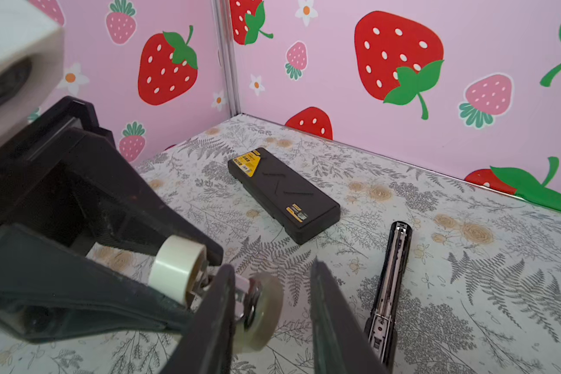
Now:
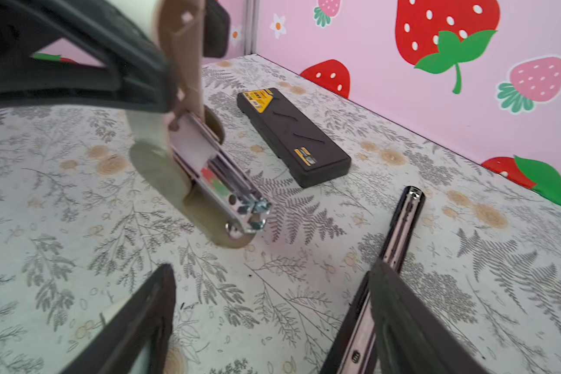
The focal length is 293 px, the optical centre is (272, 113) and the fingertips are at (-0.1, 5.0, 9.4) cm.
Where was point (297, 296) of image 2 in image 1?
[305, 360]
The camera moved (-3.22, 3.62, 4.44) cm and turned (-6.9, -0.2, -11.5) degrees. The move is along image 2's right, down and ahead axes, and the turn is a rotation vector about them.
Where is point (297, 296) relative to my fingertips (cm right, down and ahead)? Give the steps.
Match in image 1: (305, 360)
Lens distortion: small, but non-square pixels can throw off triangulation
Depth by eye ≈ 28.3 cm
Right of the camera ≈ 2.4 cm
Down from the camera ≈ 16.6 cm
Offset = (right, down, depth) - fingertips = (2.4, 16.6, 28.3) - (-0.1, 5.0, 9.4) = (2.5, 11.6, 18.9) cm
Would the fingertips close on that exact spot? no
